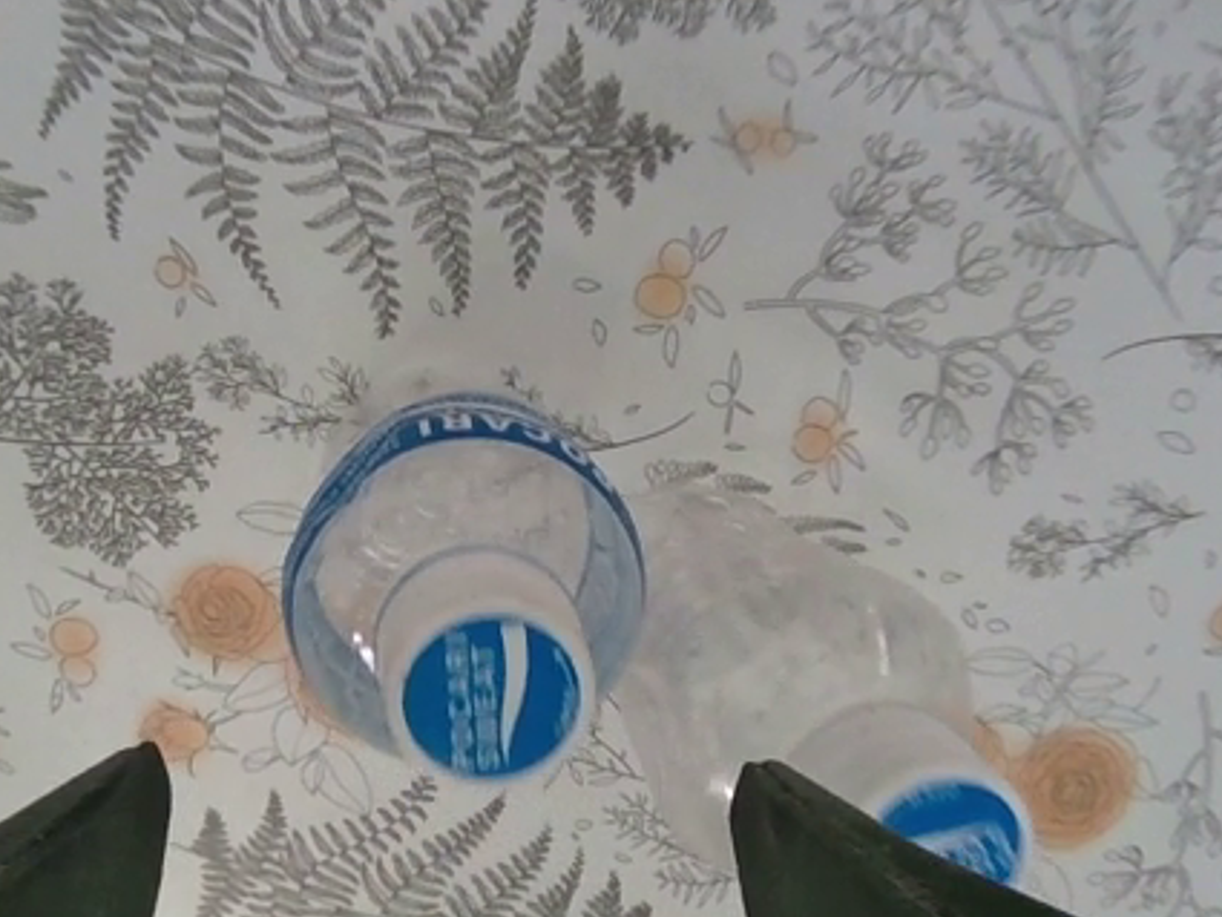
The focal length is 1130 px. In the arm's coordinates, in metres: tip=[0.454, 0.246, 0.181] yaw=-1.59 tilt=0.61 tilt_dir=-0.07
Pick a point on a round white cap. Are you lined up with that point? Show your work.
Round white cap: pixel (493, 688)
Going straight down, the gripper lands at: (448, 753)
Gap right in the picture ≈ 0.007 m
Gap up in the picture ≈ 0.010 m
Picture right, in the arm's axes = (cos(yaw), sin(yaw)) = (cos(-1.59), sin(-1.59)) = (-0.019, -1.000)
Picture up, in the arm's axes = (-sin(yaw), cos(yaw)) = (1.000, -0.019)
Move = gap right × picture right + gap up × picture up = 0.007 × (-0.019, -1.000) + 0.010 × (1.000, -0.019) = (0.010, -0.007) m
New position = tip + move = (0.454, 0.246) + (0.010, -0.007) = (0.464, 0.239) m
Length of the move = √(0.010² + (-0.007)²) = 0.012 m
Lined up (within 0.02 m)? 0.012 < 0.02, so yes
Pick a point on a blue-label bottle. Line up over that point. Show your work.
Blue-label bottle: pixel (357, 564)
Going straight down, the gripper lands at: (448, 753)
Gap right in the picture ≈ -0.013 m
Gap up in the picture ≈ 0.020 m
Picture right, in the arm's axes = (cos(yaw), sin(yaw)) = (cos(-1.59), sin(-1.59)) = (-0.019, -1.000)
Picture up, in the arm's axes = (-sin(yaw), cos(yaw)) = (1.000, -0.019)
Move = gap right × picture right + gap up × picture up = -0.013 × (-0.019, -1.000) + 0.020 × (1.000, -0.019) = (0.020, 0.013) m
New position = tip + move = (0.454, 0.246) + (0.020, 0.013) = (0.474, 0.259) m
Length of the move = √(0.020² + 0.013²) = 0.024 m
Already lined up (within 0.02 m)? 0.024 ≥ 0.02, so no
